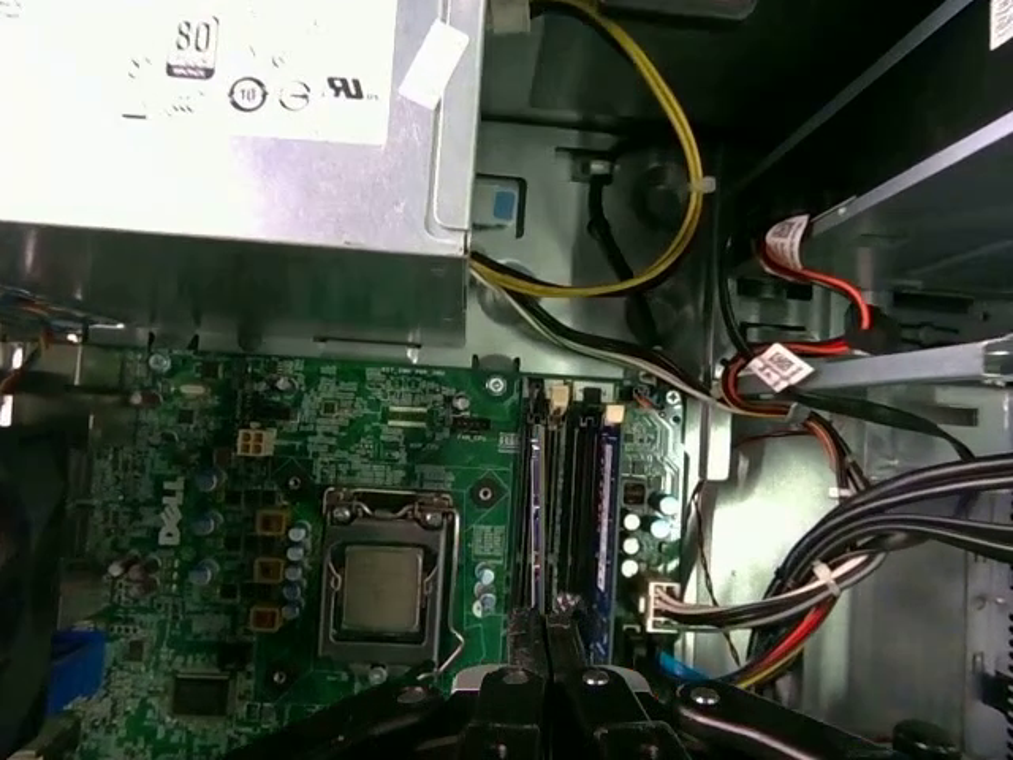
How wide is the CPU socket where the fingers would close on it, in centimetres? Round it. Don't use digits.
five centimetres
How far off is the CPU socket from whoever took this picture, in centimetres? Round it. Don't use digits.
twenty-four centimetres
